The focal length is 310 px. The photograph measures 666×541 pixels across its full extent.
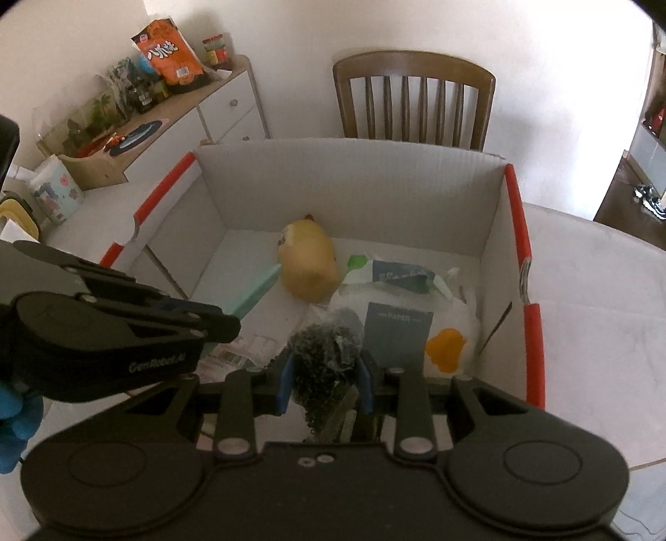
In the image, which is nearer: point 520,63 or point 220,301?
point 220,301

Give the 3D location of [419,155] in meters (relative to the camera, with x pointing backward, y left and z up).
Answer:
(-0.205, -0.067, 0.094)

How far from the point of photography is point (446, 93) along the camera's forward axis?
2.373ft

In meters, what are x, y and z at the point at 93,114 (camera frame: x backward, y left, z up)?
(-0.540, 0.603, 0.442)

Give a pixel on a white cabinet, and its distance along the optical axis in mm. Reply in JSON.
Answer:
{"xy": [187, 125], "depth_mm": 625}

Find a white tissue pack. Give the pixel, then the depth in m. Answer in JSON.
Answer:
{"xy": [400, 312], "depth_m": 0.201}

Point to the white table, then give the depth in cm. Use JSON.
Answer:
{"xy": [583, 291], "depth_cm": 22.9}

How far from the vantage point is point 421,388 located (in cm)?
8.2

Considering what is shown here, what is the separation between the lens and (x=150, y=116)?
0.644 m

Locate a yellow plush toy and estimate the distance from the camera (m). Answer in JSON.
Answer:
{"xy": [308, 262], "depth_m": 0.238}

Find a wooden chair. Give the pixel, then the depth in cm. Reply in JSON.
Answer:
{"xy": [415, 64], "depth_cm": 67.1}

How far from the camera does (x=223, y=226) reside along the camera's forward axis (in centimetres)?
32.8

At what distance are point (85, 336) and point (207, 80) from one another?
0.898 m

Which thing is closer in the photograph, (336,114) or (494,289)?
(494,289)

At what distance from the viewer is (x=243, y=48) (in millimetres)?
753

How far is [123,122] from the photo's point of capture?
650mm

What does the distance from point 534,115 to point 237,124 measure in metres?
0.917

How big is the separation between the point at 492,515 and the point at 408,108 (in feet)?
3.224

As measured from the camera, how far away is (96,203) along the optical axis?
1.523ft

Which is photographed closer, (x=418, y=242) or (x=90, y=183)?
(x=418, y=242)

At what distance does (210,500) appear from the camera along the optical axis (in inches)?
1.60

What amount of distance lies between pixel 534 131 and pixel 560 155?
135 mm
